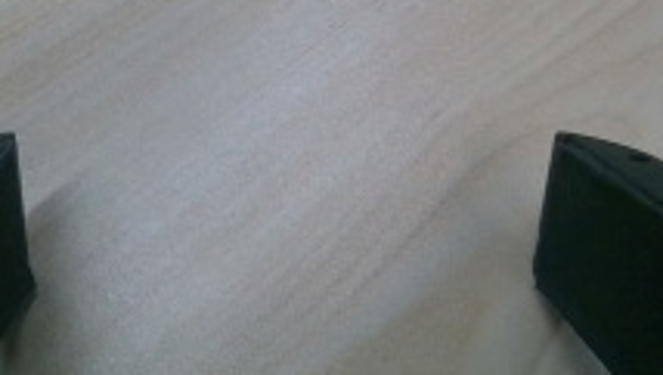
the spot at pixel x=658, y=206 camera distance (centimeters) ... 7.9
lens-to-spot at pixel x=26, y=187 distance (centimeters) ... 10.6
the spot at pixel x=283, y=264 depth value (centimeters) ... 10.9
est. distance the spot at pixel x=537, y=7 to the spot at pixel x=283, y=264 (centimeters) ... 7.2
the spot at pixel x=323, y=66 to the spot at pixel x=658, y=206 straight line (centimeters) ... 6.1
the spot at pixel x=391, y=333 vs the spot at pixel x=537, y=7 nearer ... spot at pixel x=391, y=333
